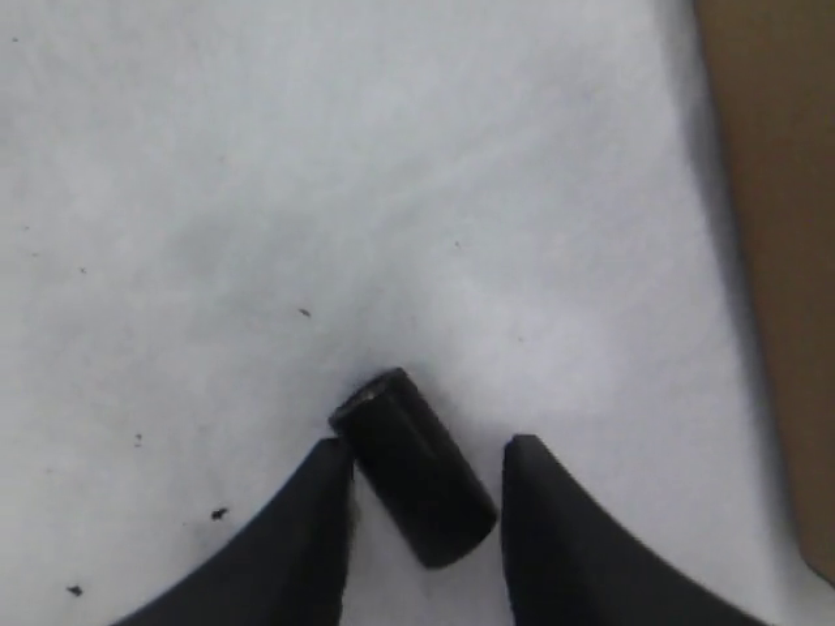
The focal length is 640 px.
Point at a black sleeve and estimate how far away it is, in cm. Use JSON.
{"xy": [411, 466], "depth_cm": 10.4}
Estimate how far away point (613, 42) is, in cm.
12.5
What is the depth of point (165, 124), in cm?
11.9
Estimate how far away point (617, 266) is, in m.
0.131
